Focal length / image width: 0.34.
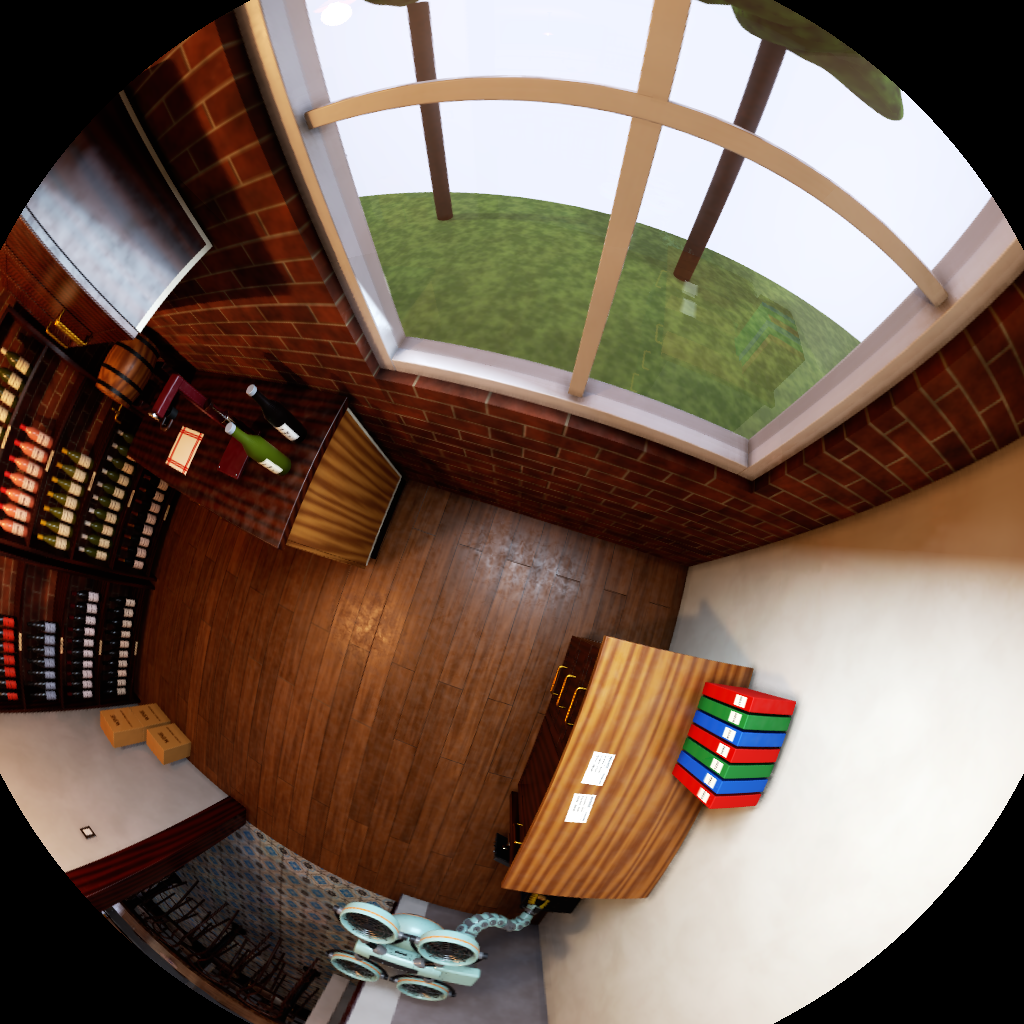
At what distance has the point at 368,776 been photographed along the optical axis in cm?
150.7

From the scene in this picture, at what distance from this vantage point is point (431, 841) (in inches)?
54.66

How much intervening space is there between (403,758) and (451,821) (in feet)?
1.662

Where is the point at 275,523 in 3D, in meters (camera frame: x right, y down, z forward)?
(-0.805, 0.039, 0.990)

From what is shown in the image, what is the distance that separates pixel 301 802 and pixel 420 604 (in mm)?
1720

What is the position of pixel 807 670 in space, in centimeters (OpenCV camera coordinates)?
(90.3, 48.5, 70.6)

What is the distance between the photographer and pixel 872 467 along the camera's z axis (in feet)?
1.644

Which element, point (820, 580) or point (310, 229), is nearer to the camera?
point (310, 229)

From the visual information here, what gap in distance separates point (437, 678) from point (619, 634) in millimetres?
1017

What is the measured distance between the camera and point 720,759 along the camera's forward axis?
691 millimetres

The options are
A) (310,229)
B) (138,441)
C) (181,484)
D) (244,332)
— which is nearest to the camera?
(310,229)

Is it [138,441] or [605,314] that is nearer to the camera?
[605,314]

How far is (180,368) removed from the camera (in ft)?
4.010

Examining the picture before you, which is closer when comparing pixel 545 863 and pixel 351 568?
pixel 545 863

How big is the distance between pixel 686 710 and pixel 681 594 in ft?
3.202

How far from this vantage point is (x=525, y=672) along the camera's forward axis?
170.5cm

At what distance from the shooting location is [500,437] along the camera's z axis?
1108mm

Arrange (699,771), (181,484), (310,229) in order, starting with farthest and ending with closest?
(181,484)
(699,771)
(310,229)

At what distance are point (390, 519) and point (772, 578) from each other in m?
1.919

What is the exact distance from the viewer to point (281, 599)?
178.1 centimetres

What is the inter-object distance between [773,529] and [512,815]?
1.738 metres

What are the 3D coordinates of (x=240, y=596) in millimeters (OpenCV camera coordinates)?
(-1817, 566, 1774)

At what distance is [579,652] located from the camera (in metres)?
1.400
